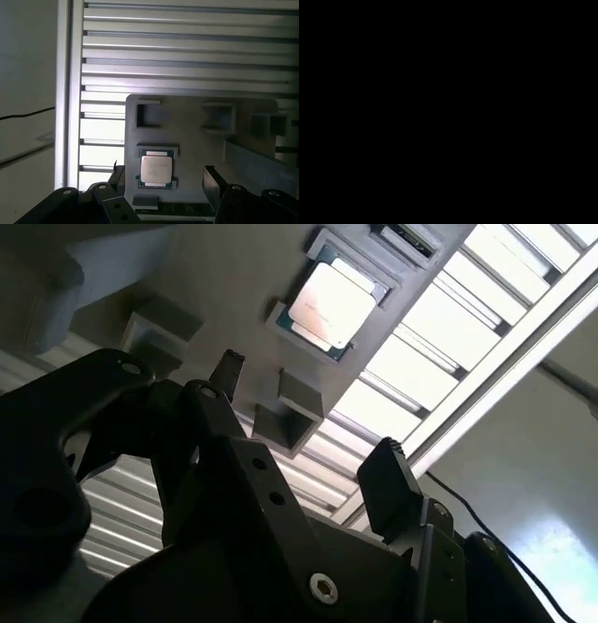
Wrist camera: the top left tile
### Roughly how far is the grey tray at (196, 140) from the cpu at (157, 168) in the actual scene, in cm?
6.9 centimetres

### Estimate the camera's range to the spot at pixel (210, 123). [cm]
26.2 centimetres

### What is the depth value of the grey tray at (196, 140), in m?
0.264 metres

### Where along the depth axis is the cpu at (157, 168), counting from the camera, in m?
0.251 metres

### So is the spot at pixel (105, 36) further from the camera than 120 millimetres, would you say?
yes

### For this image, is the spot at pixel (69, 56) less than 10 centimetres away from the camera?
no

